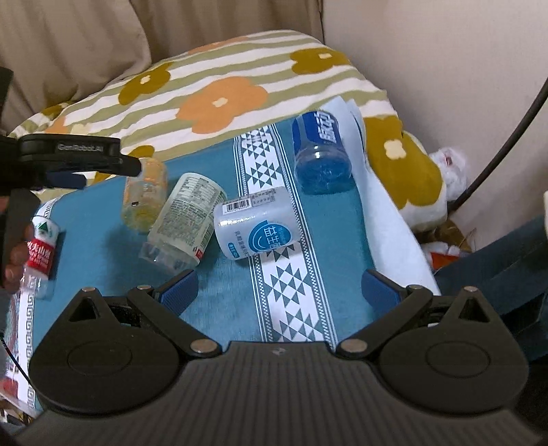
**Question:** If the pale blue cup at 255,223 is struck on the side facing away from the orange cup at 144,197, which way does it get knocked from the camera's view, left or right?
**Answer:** left

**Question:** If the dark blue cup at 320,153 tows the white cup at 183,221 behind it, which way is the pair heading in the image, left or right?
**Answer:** right

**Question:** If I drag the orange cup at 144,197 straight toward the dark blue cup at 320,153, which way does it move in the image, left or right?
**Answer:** right

